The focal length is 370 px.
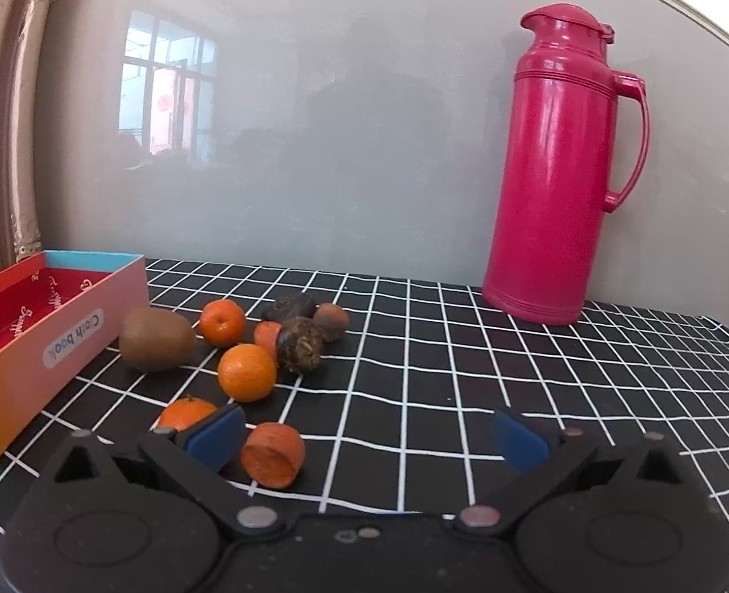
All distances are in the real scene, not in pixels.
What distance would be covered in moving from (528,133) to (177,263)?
46.4 centimetres

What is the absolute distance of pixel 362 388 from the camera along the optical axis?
0.261m

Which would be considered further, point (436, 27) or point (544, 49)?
point (436, 27)

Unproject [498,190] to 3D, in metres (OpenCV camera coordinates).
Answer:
(0.174, -0.140, 0.459)

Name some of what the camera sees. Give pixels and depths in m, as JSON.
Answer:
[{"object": "black white-grid bench", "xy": [430, 370], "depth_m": 0.290}]

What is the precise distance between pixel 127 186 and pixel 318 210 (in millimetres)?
320

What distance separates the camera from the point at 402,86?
0.425 m

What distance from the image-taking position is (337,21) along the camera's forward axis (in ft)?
1.305

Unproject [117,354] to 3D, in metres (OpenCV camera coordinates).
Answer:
(-0.205, 0.045, 0.262)

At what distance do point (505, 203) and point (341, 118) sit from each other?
22.9 cm

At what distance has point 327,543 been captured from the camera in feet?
0.159

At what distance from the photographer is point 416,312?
38.8 centimetres

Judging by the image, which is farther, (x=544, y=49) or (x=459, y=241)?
(x=459, y=241)

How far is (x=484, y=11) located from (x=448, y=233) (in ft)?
1.047

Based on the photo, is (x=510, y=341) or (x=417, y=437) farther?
(x=510, y=341)

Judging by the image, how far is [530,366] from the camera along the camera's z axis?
30.5 cm

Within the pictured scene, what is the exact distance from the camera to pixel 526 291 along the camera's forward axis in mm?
392

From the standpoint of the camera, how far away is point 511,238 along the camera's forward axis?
399 mm
